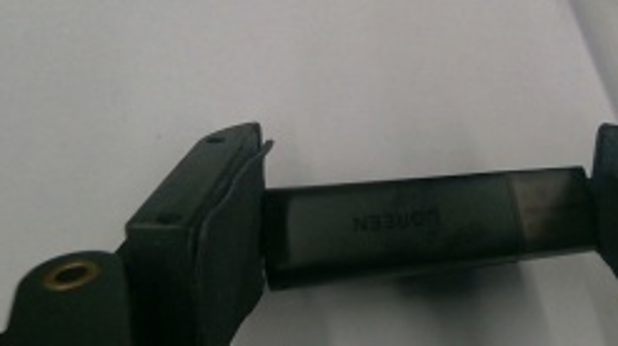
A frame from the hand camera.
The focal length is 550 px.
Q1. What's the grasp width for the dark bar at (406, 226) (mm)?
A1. 14 mm

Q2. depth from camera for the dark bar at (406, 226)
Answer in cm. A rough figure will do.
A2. 8 cm

